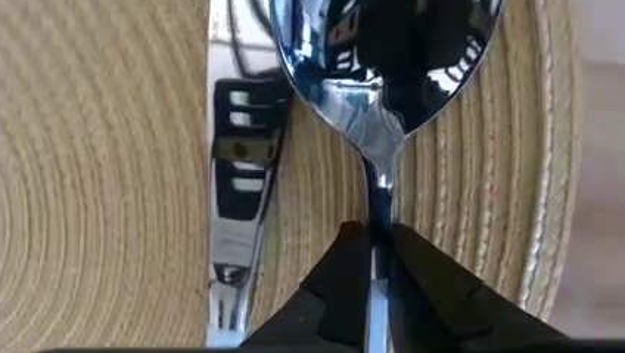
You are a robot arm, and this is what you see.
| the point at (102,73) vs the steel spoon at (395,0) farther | the point at (102,73) |
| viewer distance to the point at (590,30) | 3.5 inches |
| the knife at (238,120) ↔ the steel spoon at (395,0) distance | 1.6 inches |
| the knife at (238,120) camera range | 4.1 inches |
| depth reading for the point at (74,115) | 4.6 inches |
